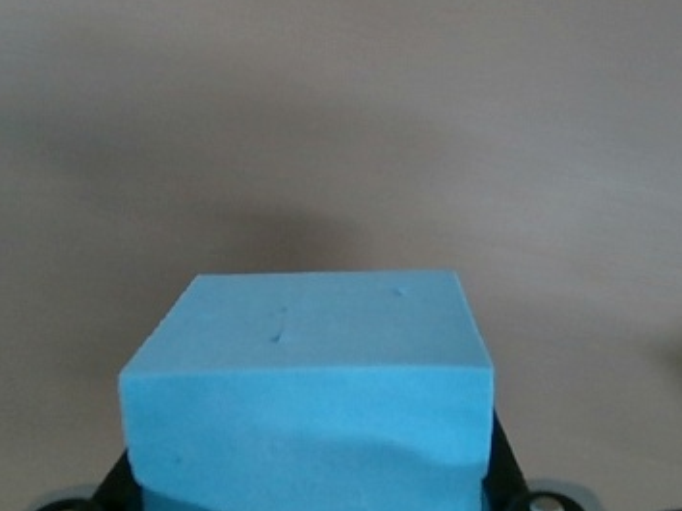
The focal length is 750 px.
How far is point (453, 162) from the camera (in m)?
0.255
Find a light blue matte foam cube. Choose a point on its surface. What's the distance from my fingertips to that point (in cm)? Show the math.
Where the fingertips would meet: pixel (323, 436), depth: about 16.4 cm
Light blue matte foam cube: pixel (311, 411), depth: about 11.9 cm
Forward = object depth - fingertip depth = 11.9 - 16.4 = -4.5 cm
Right of the fingertips: about 0.1 cm
Down from the fingertips: about -2.0 cm
Distance = sqrt(forward^2 + right^2 + down^2) = sqrt((-4.5)^2 + 0.1^2 + (-2.0)^2) = 4.9 cm
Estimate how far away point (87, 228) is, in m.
0.258
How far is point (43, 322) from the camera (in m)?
0.258
